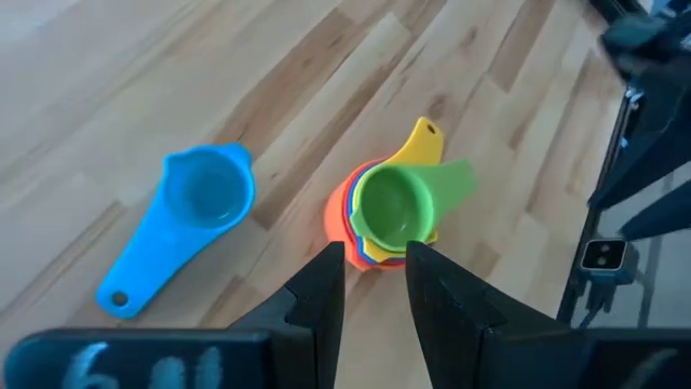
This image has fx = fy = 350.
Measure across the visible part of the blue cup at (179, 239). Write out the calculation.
Real span ≈ 12.2 cm
Edge pixels: (145, 305), (228, 145)
Span in pixels = √((228 − 145)² + (305 − 145)²) = 180 px
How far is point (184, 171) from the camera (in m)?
0.251
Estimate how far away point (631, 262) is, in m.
0.381
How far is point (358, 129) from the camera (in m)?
0.342
